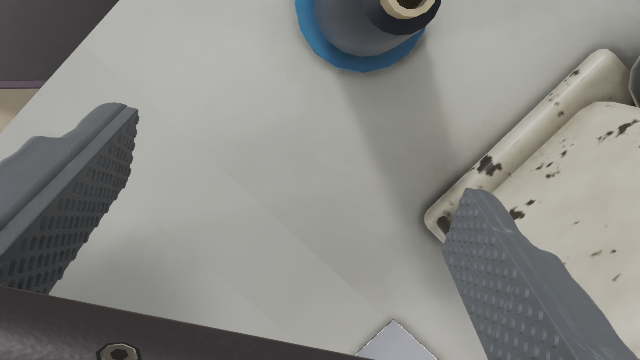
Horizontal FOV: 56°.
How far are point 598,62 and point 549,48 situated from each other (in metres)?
0.03

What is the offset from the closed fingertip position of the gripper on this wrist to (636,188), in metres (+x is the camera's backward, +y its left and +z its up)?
(-0.095, -0.154, -0.003)

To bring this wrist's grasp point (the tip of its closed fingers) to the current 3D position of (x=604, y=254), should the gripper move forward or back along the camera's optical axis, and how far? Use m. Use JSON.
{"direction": "forward", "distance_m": 0.079}

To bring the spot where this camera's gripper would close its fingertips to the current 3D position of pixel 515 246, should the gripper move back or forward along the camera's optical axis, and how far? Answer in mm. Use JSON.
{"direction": "back", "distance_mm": 33}

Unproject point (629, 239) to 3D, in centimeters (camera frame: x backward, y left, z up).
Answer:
(-25.9, -13.3, -2.6)

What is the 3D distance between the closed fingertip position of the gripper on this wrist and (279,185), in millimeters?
210

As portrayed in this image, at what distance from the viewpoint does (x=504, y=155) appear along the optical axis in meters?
0.38

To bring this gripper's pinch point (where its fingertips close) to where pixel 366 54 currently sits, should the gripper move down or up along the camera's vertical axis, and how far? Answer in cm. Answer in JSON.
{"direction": "up", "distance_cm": 7.4}

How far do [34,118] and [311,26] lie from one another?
0.595 ft

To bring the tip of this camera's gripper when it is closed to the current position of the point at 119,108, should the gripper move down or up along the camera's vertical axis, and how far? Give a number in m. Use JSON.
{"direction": "up", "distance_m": 0.021}

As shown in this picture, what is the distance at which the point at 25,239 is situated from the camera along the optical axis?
0.338ft

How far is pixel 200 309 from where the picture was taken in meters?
0.41

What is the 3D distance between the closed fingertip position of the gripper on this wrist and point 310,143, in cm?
20.5

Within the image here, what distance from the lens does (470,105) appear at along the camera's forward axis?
390mm

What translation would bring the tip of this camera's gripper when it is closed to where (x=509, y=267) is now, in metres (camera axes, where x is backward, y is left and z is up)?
(0.040, -0.053, -0.020)

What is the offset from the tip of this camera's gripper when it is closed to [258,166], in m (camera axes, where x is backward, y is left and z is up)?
(-0.205, 0.033, 0.010)

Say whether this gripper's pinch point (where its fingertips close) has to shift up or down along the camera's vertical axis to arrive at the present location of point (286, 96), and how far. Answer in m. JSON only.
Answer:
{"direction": "up", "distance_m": 0.054}

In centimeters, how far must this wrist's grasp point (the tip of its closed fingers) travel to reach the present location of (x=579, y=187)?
19.4

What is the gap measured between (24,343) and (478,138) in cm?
36.2

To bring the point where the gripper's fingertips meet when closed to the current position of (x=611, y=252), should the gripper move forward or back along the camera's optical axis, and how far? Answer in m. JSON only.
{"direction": "forward", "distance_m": 0.076}
